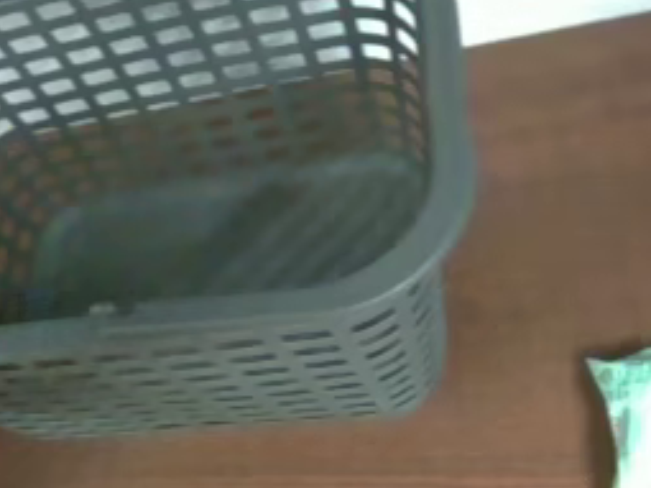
- the spot at pixel (146, 218) camera distance: 73.2 centimetres
- closer to viewer the spot at pixel (432, 169) vs the spot at pixel (159, 113): the spot at pixel (432, 169)
- the spot at pixel (601, 90) depth value: 71.6 centimetres
- the spot at pixel (601, 90) → the spot at pixel (146, 218) length: 40.3 centimetres
- the spot at pixel (256, 213) range from camera: 70.5 centimetres
- the spot at pixel (499, 198) camera distance: 68.8 centimetres
- measured depth of the spot at pixel (289, 338): 42.5 centimetres
